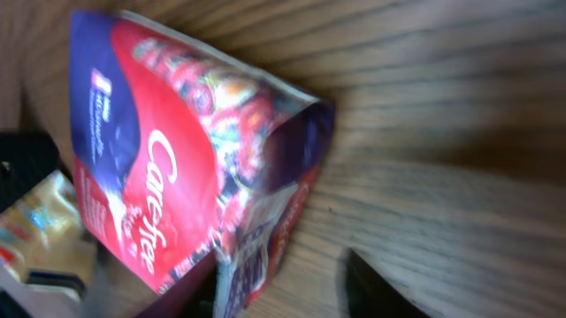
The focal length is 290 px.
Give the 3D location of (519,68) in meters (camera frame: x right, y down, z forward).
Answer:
(0.077, -0.029, 0.092)

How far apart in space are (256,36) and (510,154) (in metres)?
0.115

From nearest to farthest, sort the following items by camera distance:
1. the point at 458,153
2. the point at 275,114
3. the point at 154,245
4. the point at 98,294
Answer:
1. the point at 275,114
2. the point at 458,153
3. the point at 154,245
4. the point at 98,294

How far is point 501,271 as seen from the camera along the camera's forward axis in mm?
111

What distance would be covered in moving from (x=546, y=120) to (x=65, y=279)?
0.365 metres

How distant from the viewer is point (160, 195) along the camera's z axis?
0.116 meters

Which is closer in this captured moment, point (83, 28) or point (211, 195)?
point (211, 195)

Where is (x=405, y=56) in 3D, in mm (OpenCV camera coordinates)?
(47, -38, 108)

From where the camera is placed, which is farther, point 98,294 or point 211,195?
point 98,294

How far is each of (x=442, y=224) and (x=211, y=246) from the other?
9.3cm

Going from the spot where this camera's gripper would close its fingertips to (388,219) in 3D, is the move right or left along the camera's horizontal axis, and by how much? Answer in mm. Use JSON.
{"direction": "right", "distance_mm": 49}

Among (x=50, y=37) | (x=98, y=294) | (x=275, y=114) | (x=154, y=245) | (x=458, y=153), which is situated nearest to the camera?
(x=275, y=114)

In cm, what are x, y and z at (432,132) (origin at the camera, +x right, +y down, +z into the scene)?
(5.8, -1.0, 11.0)

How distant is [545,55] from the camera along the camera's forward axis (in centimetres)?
8.8

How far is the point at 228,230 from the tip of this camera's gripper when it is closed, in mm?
20

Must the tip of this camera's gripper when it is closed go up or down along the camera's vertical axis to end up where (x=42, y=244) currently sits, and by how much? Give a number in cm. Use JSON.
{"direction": "down", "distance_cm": 5.2}

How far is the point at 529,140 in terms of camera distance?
0.095m

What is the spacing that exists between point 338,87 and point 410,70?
29 mm

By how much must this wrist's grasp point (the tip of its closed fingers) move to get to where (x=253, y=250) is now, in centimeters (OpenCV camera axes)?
(-1.0, 0.1, 1.7)

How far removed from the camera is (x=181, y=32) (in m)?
0.163

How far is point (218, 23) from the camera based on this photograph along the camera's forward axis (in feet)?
0.486

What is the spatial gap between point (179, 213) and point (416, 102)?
102 millimetres

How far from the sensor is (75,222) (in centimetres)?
28.7

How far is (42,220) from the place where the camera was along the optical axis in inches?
11.17

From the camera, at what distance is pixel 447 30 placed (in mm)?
99

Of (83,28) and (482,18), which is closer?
(482,18)

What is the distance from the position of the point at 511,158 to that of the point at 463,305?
0.221 feet
